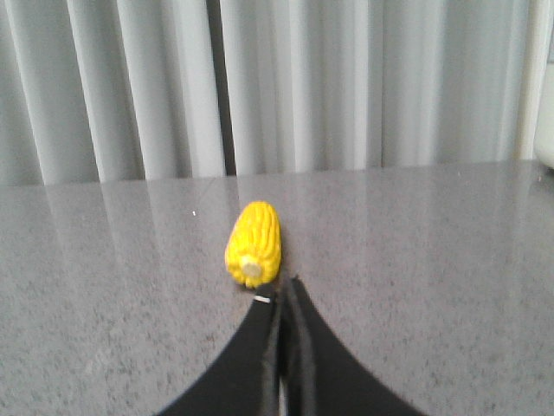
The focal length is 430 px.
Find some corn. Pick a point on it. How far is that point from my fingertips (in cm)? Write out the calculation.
Where the fingertips would meet: at (285, 315), depth ≈ 11.7 cm
Corn: at (253, 251), depth ≈ 37.4 cm
Forward = object depth - fingertip depth = 37.4 - 11.7 = 25.7 cm
Right of the fingertips ≈ -2.2 cm
Down from the fingertips ≈ 1.5 cm
Total distance = √(forward² + right² + down²) = √(25.7² + (-2.2)² + 1.5²) = 25.8 cm
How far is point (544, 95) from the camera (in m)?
0.654
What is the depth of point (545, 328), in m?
0.309
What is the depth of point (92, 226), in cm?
57.8
